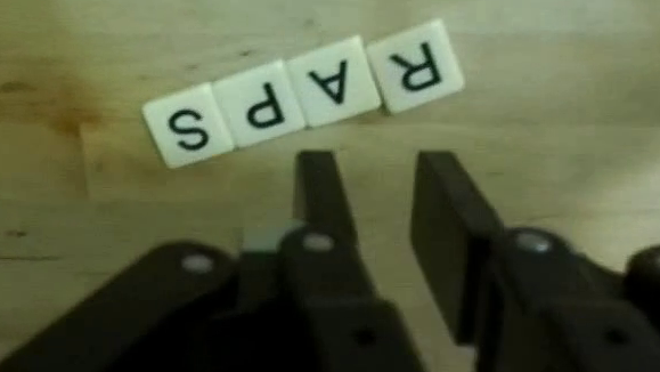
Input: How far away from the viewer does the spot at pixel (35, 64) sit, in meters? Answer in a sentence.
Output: In this image, the depth of the spot at pixel (35, 64) is roughly 0.201 meters.
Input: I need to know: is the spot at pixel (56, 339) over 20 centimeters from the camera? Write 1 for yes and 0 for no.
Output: 0
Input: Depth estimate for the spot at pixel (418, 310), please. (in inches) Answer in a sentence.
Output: In camera coordinates, the spot at pixel (418, 310) has a depth of 9.5 inches.
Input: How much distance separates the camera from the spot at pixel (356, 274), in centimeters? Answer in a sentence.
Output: Looking through the camera, the spot at pixel (356, 274) is about 12.4 centimeters away.
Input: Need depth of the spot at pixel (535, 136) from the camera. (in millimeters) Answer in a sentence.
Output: The z-distance from the camera to the spot at pixel (535, 136) is 216 millimeters.
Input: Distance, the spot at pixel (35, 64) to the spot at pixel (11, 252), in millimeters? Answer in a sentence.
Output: The estimated distance from the spot at pixel (11, 252) to the spot at pixel (35, 64) is 58 millimeters.
